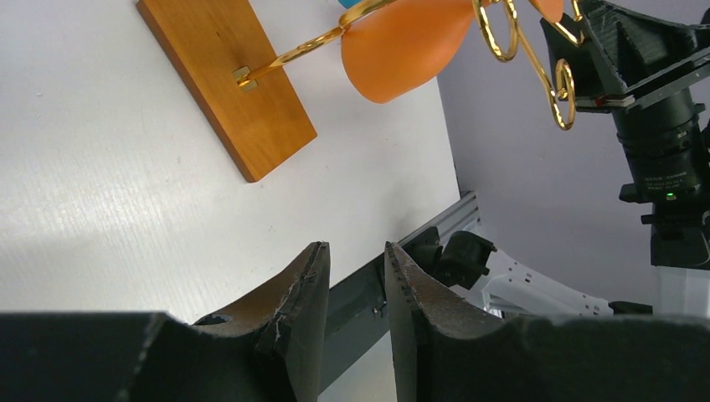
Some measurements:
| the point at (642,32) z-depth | 0.288 m |
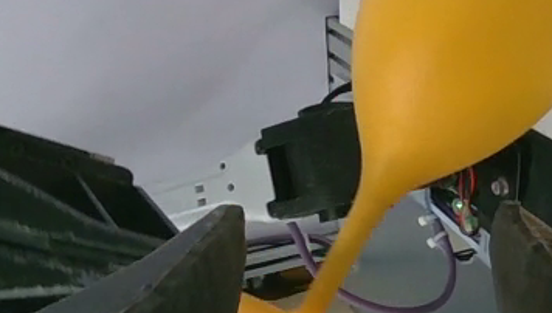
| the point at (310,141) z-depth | 0.480 m |
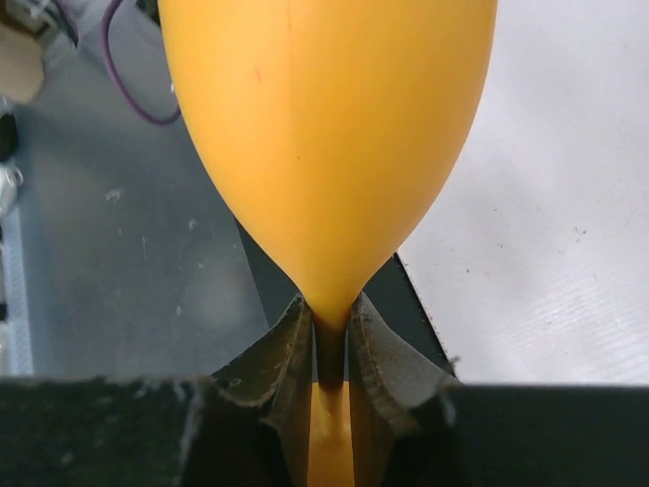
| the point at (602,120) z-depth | 0.295 m |
